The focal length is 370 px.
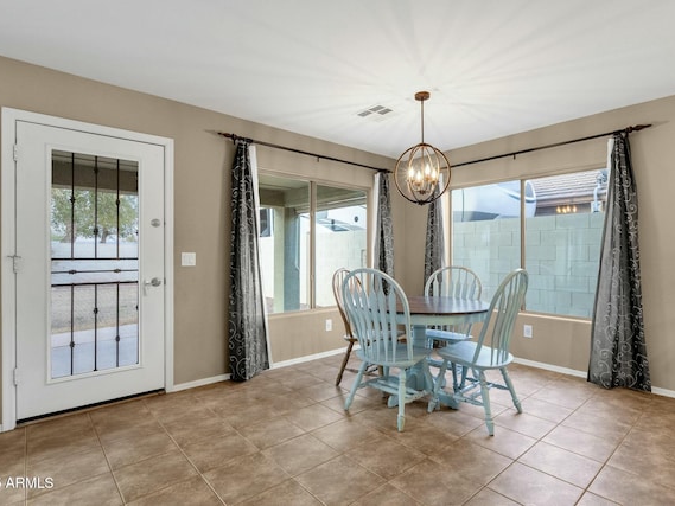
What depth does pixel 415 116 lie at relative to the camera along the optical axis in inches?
141

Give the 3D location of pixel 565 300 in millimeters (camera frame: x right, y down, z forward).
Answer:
(2295, 478, 3690)

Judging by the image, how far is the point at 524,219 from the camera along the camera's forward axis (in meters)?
4.00

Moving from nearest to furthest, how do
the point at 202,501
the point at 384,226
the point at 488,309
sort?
the point at 202,501
the point at 488,309
the point at 384,226

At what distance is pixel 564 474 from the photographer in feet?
6.27

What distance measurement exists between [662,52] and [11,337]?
4.67 meters

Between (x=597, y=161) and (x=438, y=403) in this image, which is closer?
(x=438, y=403)

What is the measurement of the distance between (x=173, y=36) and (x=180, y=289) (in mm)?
1939

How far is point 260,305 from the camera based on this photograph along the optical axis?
3612mm

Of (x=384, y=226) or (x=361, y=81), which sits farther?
(x=384, y=226)

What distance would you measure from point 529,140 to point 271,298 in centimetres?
319

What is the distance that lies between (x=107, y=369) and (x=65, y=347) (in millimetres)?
328

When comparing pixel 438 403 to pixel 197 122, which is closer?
pixel 438 403

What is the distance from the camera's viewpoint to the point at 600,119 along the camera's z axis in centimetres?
336

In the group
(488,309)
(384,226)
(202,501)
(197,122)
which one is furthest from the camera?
(384,226)

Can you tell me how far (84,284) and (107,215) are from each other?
550 mm

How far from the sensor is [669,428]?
2.40m

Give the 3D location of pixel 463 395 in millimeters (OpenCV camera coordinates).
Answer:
(942, 1065, 2762)

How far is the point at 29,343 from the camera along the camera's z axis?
2.61 m

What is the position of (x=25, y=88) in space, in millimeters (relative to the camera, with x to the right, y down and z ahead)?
(-2124, -1124, 2601)

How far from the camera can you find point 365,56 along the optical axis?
249 cm

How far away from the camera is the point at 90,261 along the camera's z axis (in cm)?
285

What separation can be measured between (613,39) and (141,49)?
2.95 meters
